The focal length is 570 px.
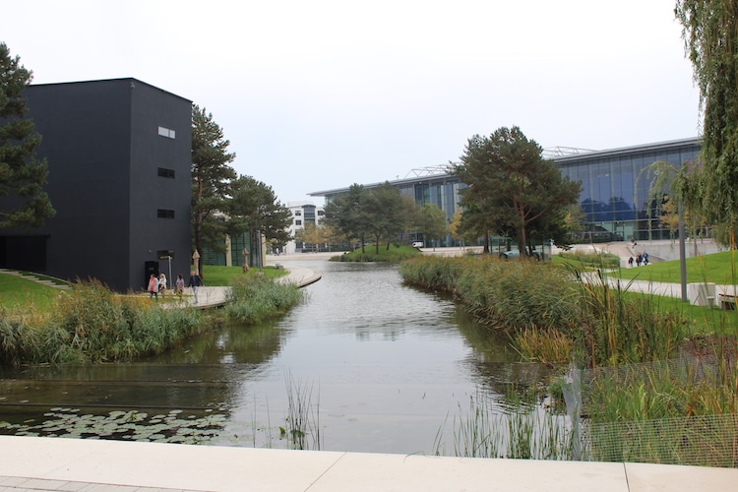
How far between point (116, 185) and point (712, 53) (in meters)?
25.3

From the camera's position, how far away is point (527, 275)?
13703 mm

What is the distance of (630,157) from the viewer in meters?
69.1

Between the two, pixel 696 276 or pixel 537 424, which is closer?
pixel 537 424

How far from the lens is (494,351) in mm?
11328

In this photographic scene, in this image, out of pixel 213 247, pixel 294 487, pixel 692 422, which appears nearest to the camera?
pixel 294 487

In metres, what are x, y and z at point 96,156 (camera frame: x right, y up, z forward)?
(-12.98, 4.25, 27.34)

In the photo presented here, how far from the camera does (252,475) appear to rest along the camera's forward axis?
154 inches

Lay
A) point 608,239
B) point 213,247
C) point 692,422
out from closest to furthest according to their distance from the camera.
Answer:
point 692,422, point 213,247, point 608,239

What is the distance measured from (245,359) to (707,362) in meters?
8.12

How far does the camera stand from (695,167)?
388 inches

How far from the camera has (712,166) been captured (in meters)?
8.36

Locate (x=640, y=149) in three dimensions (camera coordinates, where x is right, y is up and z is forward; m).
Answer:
(31.77, 11.36, 67.19)

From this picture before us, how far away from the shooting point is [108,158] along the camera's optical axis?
27.2 metres

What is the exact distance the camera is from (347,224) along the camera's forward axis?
7381 centimetres

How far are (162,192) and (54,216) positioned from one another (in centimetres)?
509

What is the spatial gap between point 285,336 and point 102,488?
10635 mm

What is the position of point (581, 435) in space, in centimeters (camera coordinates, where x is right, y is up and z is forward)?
(180, -161, 487)

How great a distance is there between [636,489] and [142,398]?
6.66 m

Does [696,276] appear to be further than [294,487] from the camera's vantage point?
Yes

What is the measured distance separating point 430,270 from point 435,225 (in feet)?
160

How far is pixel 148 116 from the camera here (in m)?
28.2

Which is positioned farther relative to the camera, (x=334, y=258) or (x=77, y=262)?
(x=334, y=258)
